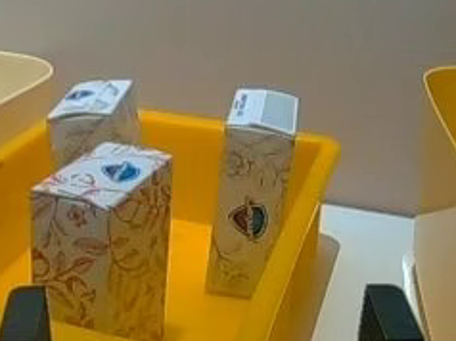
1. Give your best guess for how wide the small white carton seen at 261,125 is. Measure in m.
0.033 m
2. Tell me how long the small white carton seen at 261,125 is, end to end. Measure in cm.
11.2 cm
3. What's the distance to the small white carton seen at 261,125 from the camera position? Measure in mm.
371 mm
